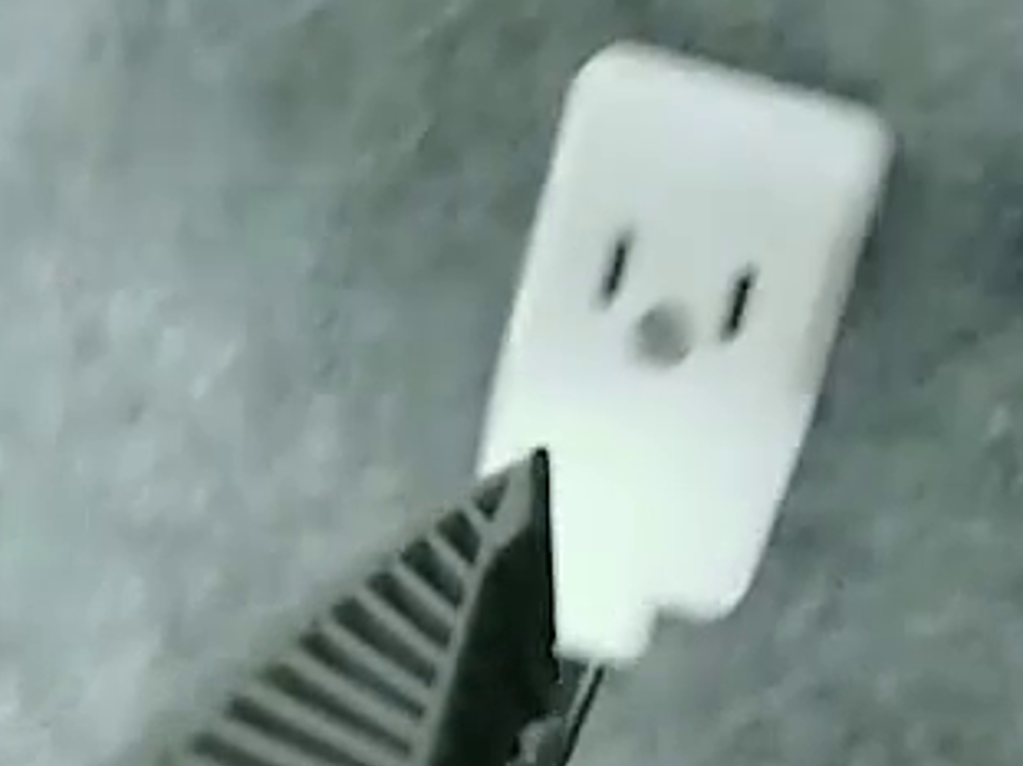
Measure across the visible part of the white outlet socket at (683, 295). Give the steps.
Physical size ≈ 6.2 cm
Opposite edges: (586, 660), (743, 72)
Apparent size = sqrt((743 - 586)^2 + (660 - 72)^2) = 609 px
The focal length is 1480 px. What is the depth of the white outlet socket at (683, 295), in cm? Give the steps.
Depth = focal length * physical size / apparent size = 1480 * 6.2 / 609 = 15.1 cm
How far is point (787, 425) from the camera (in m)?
0.145
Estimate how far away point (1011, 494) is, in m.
0.158
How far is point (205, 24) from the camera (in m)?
0.169
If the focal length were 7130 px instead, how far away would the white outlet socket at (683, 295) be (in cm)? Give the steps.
Depth = focal length * physical size / apparent size = 7130 * 6.2 / 609 = 72.6 cm
